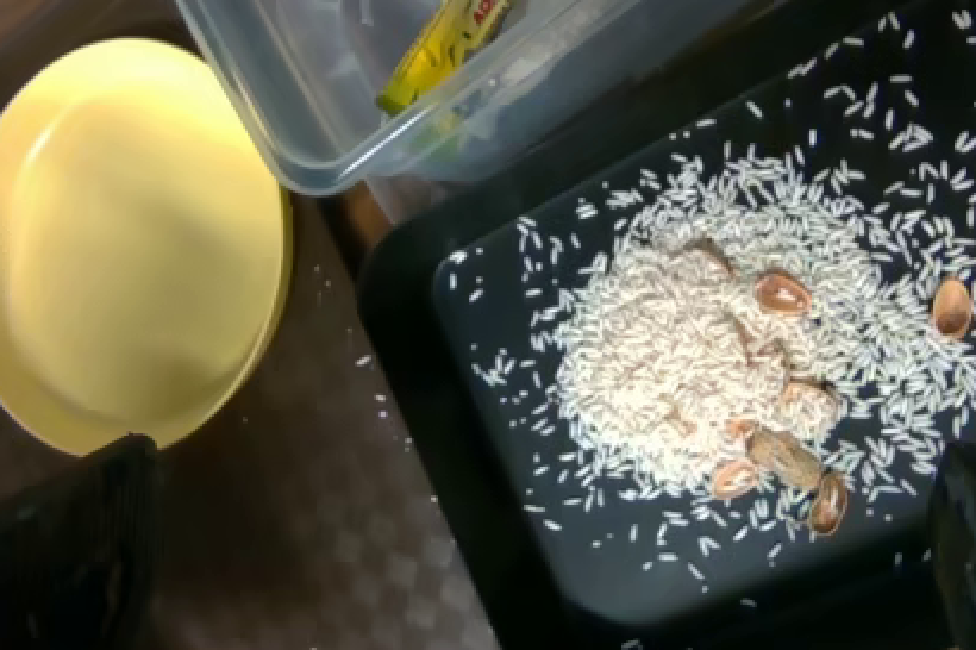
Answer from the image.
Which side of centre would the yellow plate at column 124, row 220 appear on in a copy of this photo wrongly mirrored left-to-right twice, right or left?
Left
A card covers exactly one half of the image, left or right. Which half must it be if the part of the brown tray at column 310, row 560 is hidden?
Left
